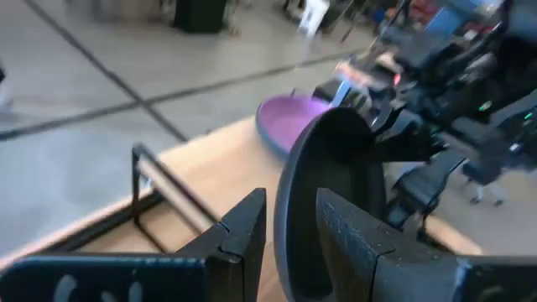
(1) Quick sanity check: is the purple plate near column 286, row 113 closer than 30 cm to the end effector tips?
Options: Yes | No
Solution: No
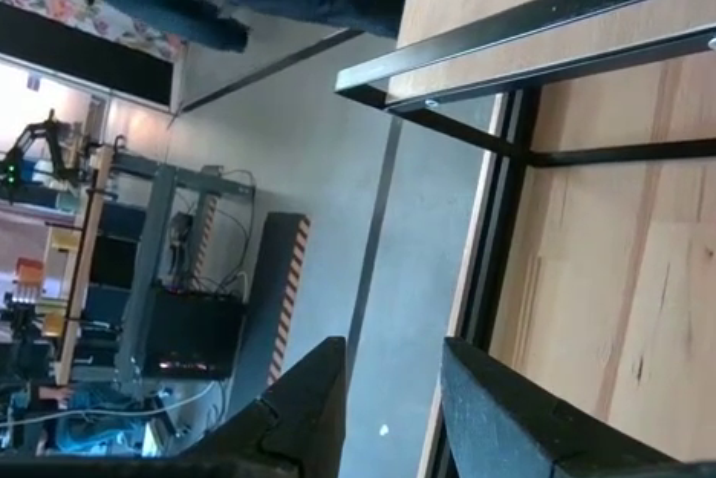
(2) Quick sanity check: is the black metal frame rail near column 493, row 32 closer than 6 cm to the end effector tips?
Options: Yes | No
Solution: No
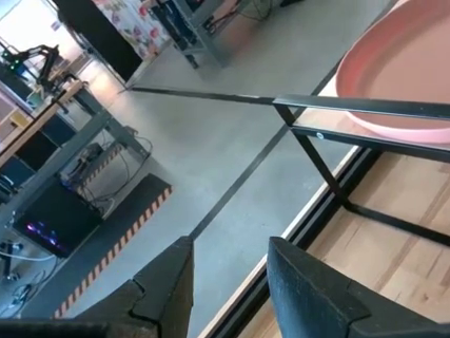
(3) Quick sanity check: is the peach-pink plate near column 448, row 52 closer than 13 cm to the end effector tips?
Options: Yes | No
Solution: No
